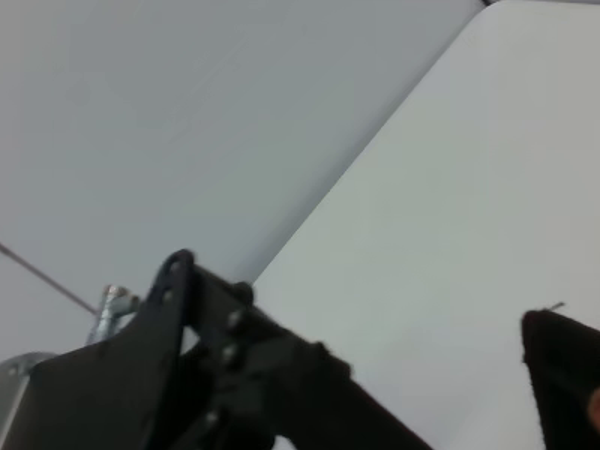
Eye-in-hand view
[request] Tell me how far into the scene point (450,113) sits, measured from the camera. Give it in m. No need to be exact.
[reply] 0.68
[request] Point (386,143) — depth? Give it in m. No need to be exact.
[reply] 0.72
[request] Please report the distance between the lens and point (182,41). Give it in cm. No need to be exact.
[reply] 69
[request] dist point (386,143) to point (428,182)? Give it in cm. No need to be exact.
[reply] 9
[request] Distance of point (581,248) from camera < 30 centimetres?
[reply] no
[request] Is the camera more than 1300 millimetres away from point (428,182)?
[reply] no
